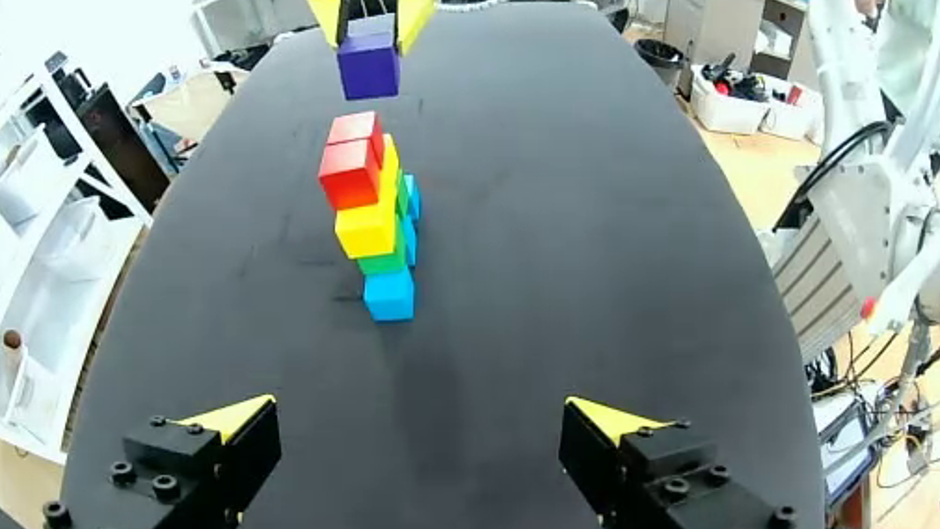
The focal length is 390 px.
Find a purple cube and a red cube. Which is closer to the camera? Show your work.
Purple cube: at (369, 60), depth ≈ 18.6 cm
Red cube: at (349, 176), depth ≈ 22.1 cm
Comparison: 18.6 < 22.1
Closer: purple cube
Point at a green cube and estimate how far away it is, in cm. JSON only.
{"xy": [389, 261], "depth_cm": 26.4}
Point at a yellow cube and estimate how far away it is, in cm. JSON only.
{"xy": [365, 228], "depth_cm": 23.2}
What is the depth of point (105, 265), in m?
1.258
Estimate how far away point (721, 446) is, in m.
0.186
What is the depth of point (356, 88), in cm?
19.8
